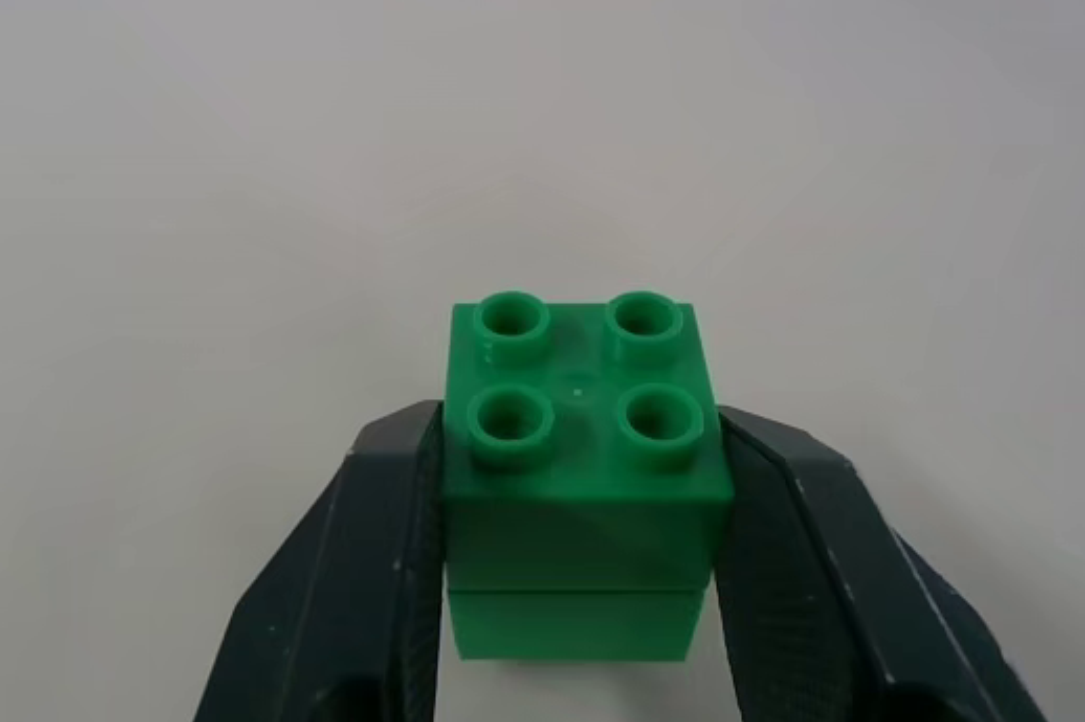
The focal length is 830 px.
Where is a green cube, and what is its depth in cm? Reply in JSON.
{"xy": [579, 471], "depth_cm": 8.7}
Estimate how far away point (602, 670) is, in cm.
9.9
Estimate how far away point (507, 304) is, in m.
0.101
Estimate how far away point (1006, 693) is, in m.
0.061
